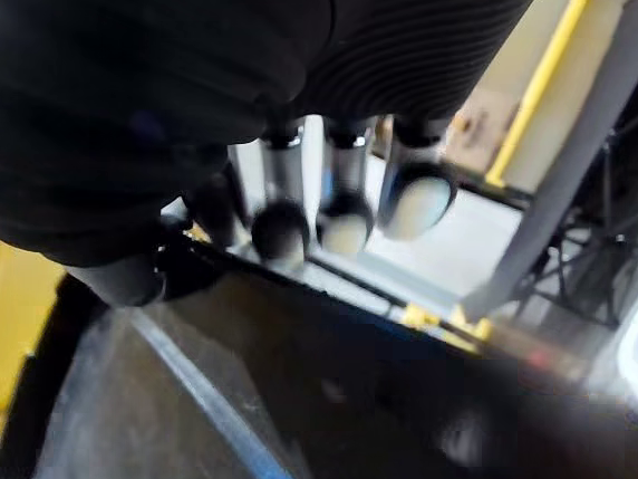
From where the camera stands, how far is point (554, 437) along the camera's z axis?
80 millimetres

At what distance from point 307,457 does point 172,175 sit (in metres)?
0.081

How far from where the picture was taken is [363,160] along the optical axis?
115 mm

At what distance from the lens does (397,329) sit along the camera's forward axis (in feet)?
0.299

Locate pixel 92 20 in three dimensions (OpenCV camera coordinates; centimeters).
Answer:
(-2.7, -2.6, 4.0)

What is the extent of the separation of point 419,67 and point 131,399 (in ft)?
0.434

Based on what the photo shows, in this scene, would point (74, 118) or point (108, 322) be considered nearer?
point (74, 118)

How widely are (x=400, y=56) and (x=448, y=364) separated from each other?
7.0 centimetres

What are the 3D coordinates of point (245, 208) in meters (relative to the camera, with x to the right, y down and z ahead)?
(-0.024, -0.010, 0.111)

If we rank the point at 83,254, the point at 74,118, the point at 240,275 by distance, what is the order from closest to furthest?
the point at 74,118 < the point at 83,254 < the point at 240,275

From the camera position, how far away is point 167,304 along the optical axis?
0.111 metres

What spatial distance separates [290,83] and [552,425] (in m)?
0.094

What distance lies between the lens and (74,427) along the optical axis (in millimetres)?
139

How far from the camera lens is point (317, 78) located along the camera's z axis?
7.5 cm

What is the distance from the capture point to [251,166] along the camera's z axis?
108mm

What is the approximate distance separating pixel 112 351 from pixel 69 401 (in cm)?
5.8

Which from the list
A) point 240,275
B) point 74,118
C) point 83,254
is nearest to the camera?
point 74,118

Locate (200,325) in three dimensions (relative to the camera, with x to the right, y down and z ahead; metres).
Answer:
(-0.039, 0.028, 0.108)

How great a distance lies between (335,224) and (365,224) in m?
0.011

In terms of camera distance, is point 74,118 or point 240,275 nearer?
point 74,118

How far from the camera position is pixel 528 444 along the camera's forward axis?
0.268 feet

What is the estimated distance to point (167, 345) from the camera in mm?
111

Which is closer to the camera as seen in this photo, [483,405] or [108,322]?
[483,405]
